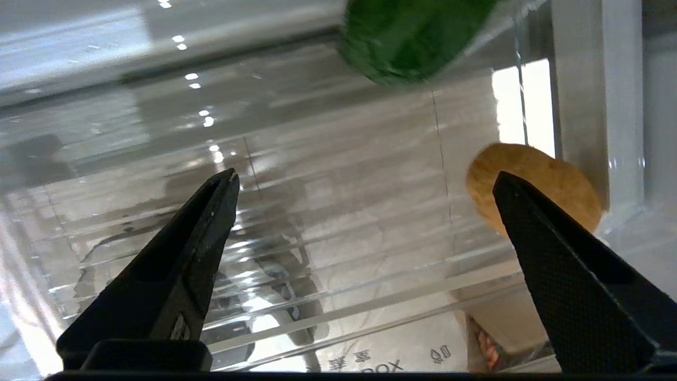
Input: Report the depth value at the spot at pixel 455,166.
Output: around 25.9 cm
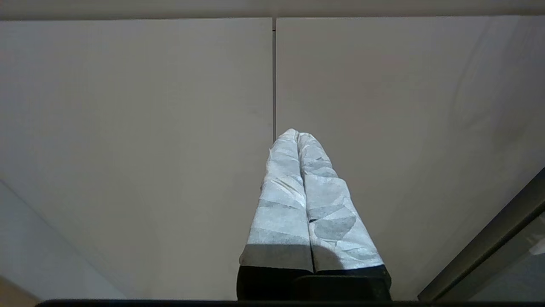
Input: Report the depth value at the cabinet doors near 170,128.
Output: around 40.8 cm
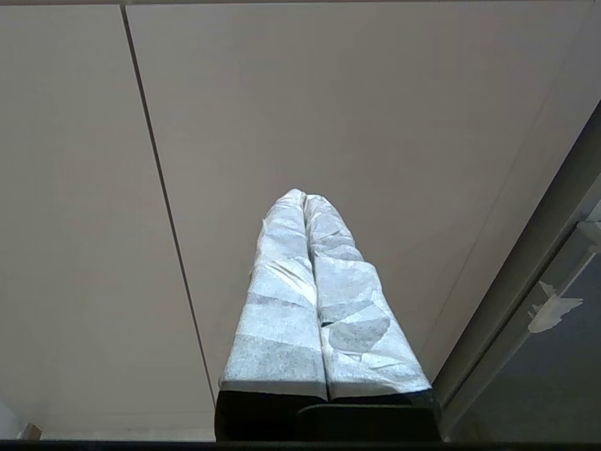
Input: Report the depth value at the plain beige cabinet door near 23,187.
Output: around 45.6 cm
